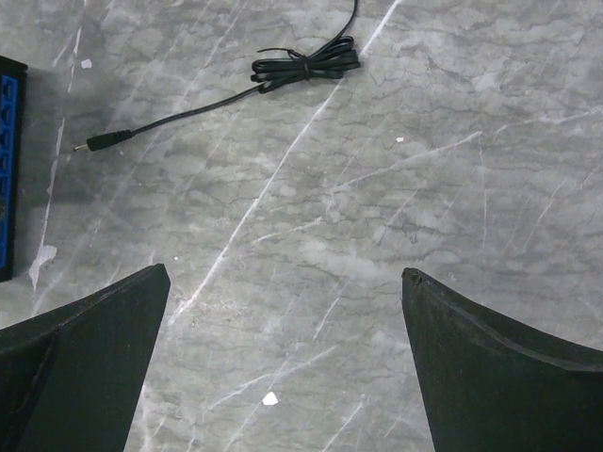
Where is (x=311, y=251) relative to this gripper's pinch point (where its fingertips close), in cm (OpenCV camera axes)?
(1.4, -0.2, 10.4)

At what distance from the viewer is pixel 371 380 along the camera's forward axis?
0.26m

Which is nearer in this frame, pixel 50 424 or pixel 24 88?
pixel 50 424

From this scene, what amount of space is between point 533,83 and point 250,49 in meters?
0.17

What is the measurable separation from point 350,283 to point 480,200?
9.2 centimetres

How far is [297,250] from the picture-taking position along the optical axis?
0.25m

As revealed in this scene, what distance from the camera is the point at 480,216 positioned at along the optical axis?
24.4cm

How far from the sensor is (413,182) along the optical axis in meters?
0.24

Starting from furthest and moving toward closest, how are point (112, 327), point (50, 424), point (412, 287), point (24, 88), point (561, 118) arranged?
point (24, 88), point (561, 118), point (412, 287), point (112, 327), point (50, 424)

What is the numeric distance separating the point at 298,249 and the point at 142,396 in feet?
0.48

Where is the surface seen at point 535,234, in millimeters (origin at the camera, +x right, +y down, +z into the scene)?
(138, 5, 242)

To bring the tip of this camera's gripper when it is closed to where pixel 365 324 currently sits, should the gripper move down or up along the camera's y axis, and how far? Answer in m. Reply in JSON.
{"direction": "down", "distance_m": 0.043}

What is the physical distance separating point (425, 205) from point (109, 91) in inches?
8.25

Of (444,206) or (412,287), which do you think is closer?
(412,287)

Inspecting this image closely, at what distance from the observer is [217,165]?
254 millimetres

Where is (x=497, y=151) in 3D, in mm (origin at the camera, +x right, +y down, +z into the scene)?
(115, -44, 240)

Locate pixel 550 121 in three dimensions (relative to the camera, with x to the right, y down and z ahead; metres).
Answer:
(0.144, -0.061, 0.236)

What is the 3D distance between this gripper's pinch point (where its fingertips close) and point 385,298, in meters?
0.12

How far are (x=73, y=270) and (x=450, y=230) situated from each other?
243 mm

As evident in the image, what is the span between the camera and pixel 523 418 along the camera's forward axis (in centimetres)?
6.9

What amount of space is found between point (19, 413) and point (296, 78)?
0.674ft

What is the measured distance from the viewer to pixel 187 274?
0.26 m

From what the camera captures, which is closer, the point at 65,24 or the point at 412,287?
the point at 412,287

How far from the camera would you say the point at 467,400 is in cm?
9.1

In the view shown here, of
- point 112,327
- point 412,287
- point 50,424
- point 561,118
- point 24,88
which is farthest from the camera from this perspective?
point 24,88

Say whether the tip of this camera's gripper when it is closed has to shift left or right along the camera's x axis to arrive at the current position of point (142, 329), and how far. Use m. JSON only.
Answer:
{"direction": "left", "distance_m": 0.042}

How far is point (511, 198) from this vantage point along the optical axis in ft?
0.79
